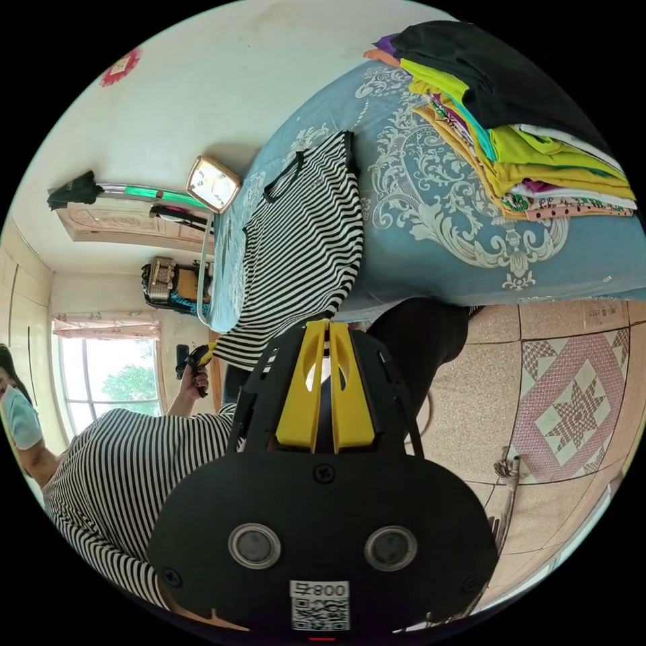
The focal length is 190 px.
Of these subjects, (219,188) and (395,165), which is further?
(219,188)

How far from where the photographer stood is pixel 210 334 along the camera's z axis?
3.85 meters

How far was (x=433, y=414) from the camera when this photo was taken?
0.90m

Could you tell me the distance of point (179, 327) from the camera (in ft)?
10.87

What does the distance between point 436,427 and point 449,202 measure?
1.10 m

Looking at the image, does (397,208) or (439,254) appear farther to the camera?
(397,208)

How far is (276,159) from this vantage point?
777mm

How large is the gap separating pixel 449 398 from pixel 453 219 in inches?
36.90

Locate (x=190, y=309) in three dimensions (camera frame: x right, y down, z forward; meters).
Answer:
(-2.503, -0.326, 2.991)

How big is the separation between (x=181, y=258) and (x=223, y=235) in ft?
6.54

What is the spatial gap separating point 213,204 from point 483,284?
2.00 meters

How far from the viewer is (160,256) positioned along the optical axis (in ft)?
7.33

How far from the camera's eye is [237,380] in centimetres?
69.4

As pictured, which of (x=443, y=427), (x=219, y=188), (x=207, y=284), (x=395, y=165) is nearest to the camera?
(x=395, y=165)

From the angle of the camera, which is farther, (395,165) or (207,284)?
(207,284)

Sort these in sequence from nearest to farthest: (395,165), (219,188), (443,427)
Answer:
1. (395,165)
2. (443,427)
3. (219,188)

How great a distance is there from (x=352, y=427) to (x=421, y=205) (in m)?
0.42

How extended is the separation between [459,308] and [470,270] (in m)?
0.21

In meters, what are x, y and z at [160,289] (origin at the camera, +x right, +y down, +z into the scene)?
(-2.588, -0.595, 2.274)

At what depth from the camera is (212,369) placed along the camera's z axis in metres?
3.76

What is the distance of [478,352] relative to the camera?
750mm

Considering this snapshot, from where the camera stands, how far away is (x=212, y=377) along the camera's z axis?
12.413 ft

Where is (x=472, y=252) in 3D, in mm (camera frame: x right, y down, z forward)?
(256, -127, 250)
